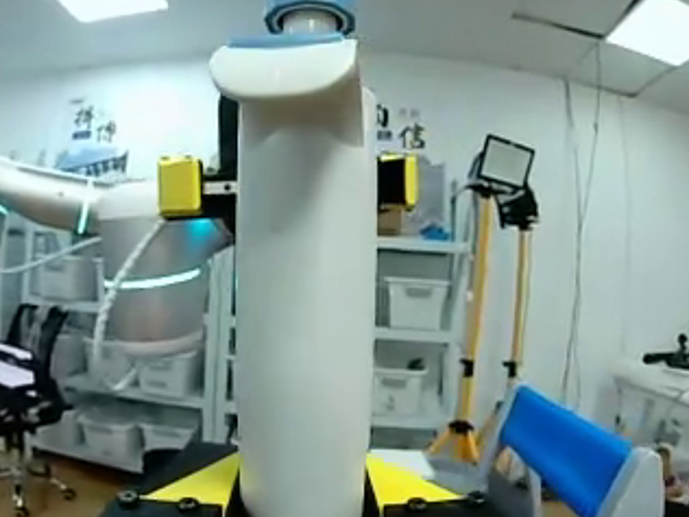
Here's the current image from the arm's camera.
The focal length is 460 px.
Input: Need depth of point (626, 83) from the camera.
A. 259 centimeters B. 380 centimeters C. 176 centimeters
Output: A.
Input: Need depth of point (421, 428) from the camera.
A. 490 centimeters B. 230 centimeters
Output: B.
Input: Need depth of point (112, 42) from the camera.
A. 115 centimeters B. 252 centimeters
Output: B.
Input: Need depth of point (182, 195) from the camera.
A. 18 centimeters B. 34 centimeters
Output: A.
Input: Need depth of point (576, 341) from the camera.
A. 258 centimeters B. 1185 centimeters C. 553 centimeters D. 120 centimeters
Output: A.
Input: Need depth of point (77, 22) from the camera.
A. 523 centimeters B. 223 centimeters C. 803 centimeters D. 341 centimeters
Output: B.
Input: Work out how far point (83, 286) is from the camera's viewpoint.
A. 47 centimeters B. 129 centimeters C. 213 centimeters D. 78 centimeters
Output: C.
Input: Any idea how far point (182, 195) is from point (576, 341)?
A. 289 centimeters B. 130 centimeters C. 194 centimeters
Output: A.
